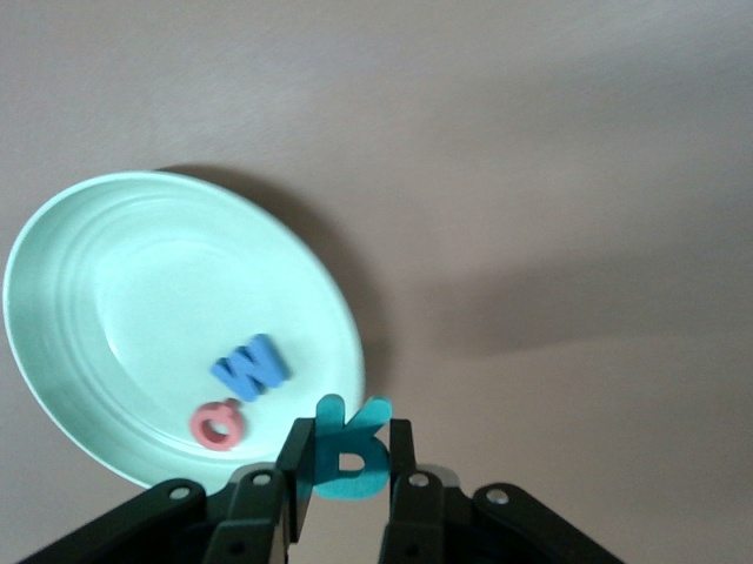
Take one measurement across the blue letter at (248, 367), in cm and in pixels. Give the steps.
Physical span ~ 3.0 cm
Opposite edges: (236, 349), (264, 391)
Span in pixels = sqrt((264 - 236)**2 + (391 - 349)**2) = 50 px
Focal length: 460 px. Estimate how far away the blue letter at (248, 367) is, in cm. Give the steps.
Depth = focal length * physical span / span in pixels = 460 * 3.0 / 50 = 27.6 cm
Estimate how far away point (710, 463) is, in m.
0.255
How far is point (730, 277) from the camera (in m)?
0.217
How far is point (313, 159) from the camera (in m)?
0.222
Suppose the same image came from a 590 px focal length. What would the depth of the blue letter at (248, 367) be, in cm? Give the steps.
Depth = focal length * physical span / span in pixels = 590 * 3.0 / 50 = 35.4 cm
